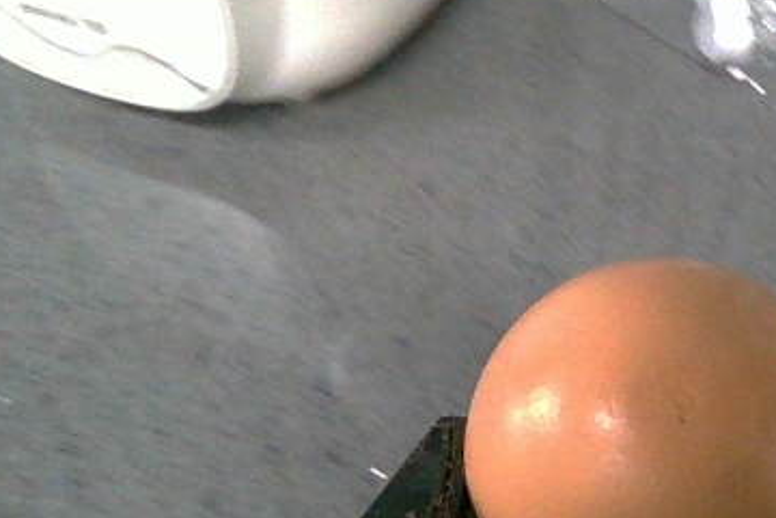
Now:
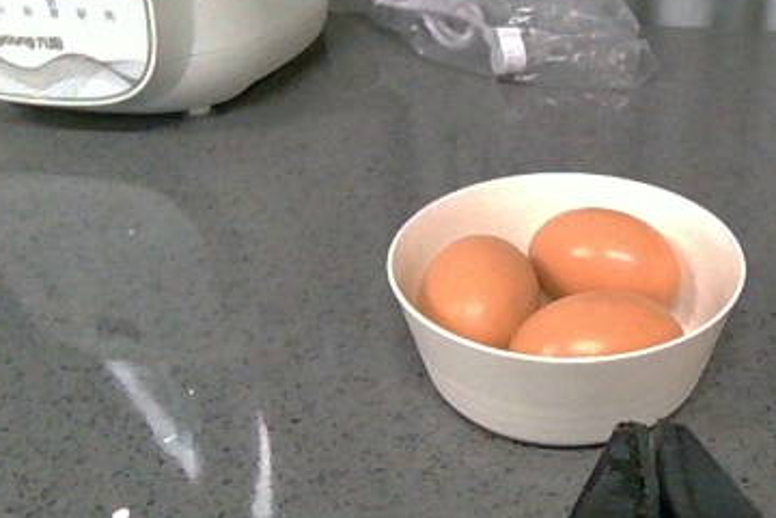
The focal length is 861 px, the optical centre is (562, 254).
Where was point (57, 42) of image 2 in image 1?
[107, 28]
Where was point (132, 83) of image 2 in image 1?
[208, 94]
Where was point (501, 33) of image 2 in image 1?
[715, 0]
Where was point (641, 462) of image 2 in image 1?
on the gripper
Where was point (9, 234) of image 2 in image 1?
[44, 337]
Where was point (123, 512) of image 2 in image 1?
out of view
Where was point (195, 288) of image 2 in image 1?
[262, 509]
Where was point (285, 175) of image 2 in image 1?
[401, 255]
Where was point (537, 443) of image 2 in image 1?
out of view
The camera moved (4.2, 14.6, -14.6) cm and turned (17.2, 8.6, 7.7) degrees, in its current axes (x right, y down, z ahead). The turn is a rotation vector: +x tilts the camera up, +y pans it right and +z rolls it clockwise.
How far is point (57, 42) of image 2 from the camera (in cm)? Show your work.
Same point in image 1: (107, 28)
Lens distortion: small
Corrected for the turn = (107, 28) rotated by (-17.2, -8.6, -7.7) degrees = (-72, 358)
Shift in y = 358 - 42 = 316 px
Pixels from centre = 358 - 254 = 104 px
Depth = (focal length * move down - pixels from centre * move ahead) / shift = (861 * 14.6 - 104 * (-14.6)) / 316 = (12570.6 - (-1518.4)) / 316 = 14089 / 316 = 44.6 cm
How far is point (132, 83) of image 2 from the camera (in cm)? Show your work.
Same point in image 1: (208, 94)
Lens distortion: small
Corrected for the turn = (208, 94) rotated by (-17.2, -8.6, -7.7) degrees = (44, 414)
Shift in y = 414 - 83 = 331 px
Pixels from centre = 414 - 254 = 160 px
Depth = (focal length * move down - pixels from centre * move ahead) / shift = (861 * 14.6 - 160 * (-14.6)) / 331 = (12570.6 - (-2336)) / 331 = 14906.6 / 331 = 45.0 cm
